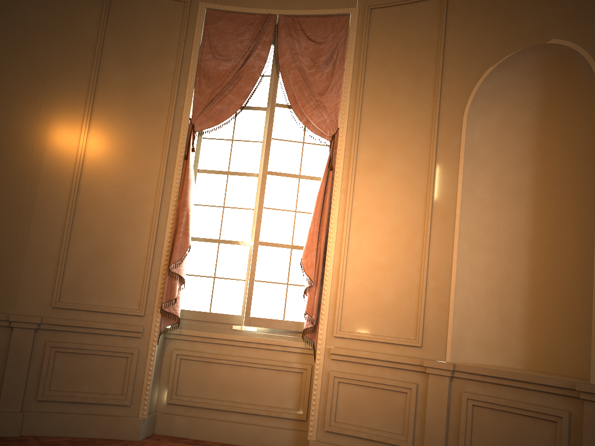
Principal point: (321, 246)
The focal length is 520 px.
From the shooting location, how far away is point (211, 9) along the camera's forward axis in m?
4.60

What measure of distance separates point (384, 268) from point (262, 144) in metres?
1.62

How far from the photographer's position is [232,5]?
15.1 feet

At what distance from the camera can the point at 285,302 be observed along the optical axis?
4.34 meters

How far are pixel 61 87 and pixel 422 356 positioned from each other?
11.7 feet

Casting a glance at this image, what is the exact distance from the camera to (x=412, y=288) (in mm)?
3841

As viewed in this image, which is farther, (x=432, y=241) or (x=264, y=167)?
(x=264, y=167)

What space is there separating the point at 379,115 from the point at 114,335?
9.17ft

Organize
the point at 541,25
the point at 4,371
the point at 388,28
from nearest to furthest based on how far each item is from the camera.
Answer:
1. the point at 541,25
2. the point at 4,371
3. the point at 388,28

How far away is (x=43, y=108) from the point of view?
4146mm

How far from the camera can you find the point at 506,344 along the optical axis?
3.78 m

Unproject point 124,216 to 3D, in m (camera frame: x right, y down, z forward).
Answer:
(-1.63, -0.25, 4.27)

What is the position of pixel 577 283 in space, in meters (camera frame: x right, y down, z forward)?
(1.75, 0.25, 3.52)

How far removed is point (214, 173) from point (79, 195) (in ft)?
3.68

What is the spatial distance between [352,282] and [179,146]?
1.88 m

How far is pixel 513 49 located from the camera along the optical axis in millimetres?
3714

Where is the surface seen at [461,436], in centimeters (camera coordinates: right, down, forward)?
(94, 127, 344)

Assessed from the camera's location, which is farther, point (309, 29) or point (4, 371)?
point (309, 29)

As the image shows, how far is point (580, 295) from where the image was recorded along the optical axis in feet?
11.4

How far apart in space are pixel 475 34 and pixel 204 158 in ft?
8.17

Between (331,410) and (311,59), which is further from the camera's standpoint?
(311,59)

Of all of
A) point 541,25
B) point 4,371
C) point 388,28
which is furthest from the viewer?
point 388,28

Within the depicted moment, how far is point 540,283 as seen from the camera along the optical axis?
375 centimetres
